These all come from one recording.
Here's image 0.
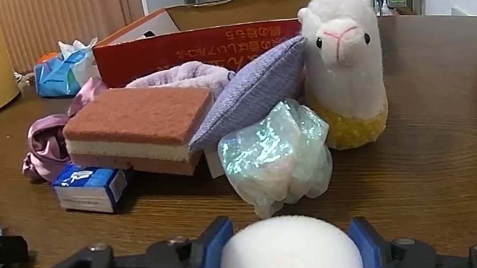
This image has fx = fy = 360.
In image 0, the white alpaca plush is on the right.
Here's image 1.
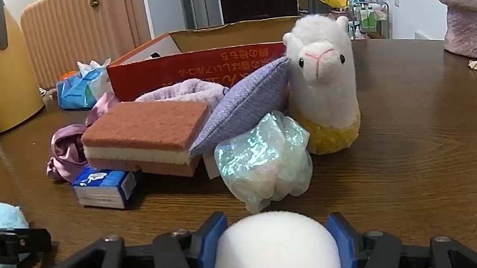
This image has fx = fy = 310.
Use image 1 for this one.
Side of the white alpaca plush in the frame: right.
